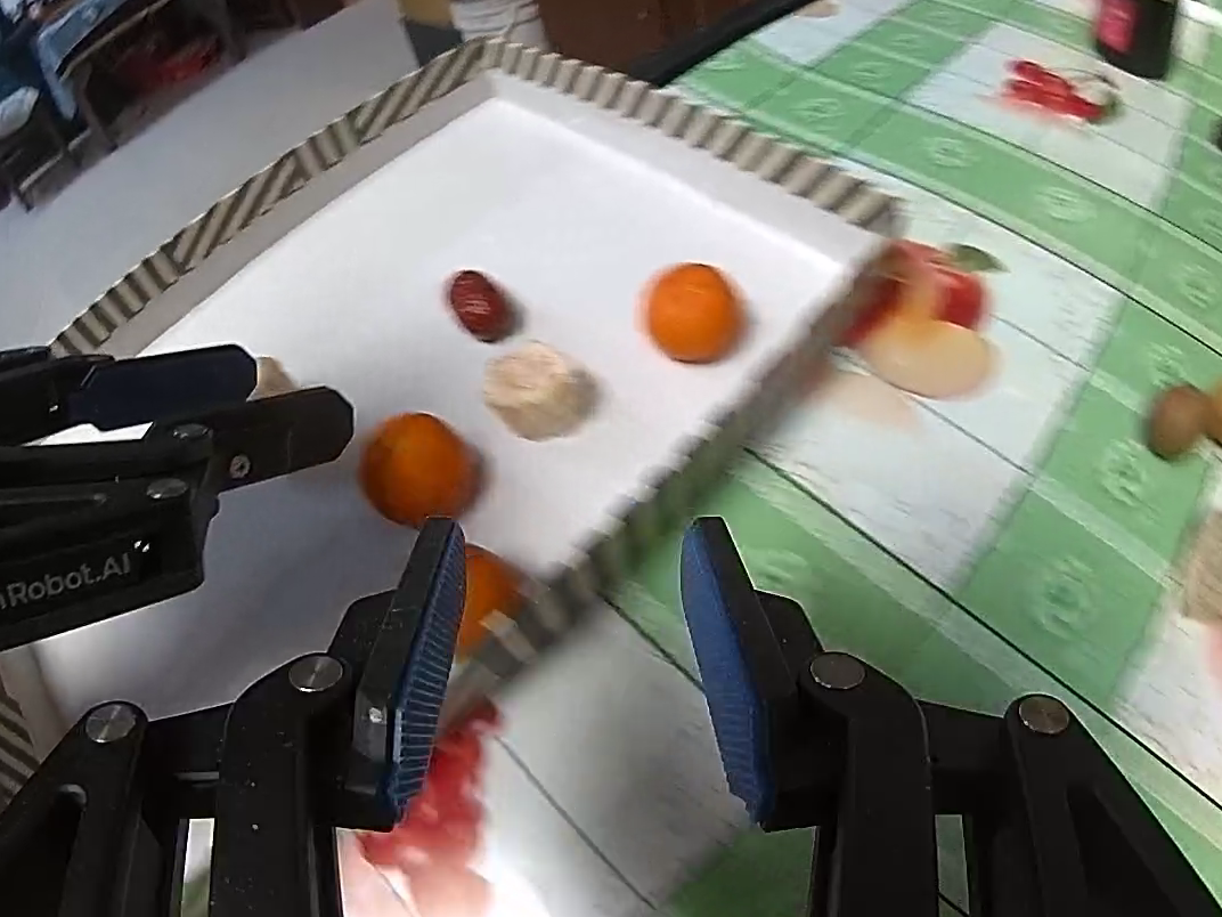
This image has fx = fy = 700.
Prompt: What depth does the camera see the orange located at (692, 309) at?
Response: 20.7 centimetres

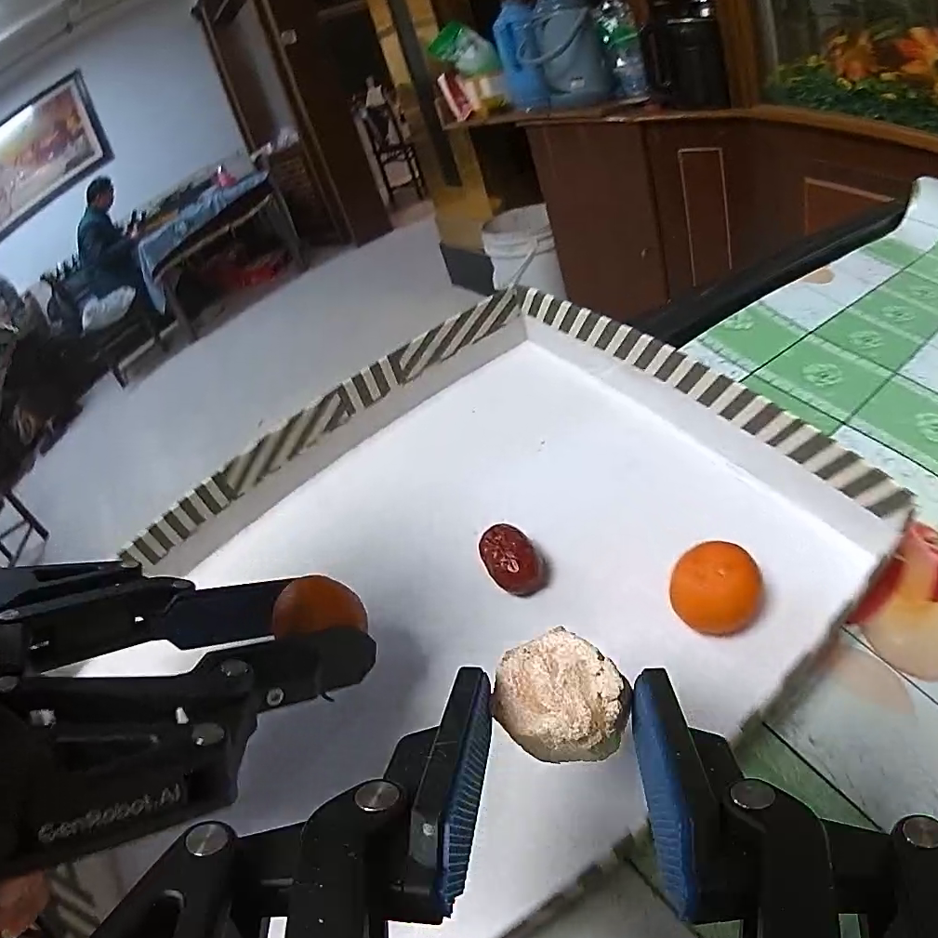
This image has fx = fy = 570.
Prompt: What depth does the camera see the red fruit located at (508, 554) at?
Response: 20.2 centimetres

